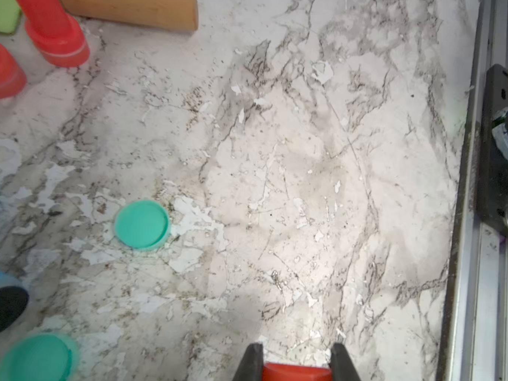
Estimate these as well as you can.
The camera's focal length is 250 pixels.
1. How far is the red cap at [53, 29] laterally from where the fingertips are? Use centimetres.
About 13.3 cm left, I think.
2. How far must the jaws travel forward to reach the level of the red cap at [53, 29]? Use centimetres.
10.6 cm ahead.
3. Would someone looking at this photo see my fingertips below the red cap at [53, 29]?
Yes.
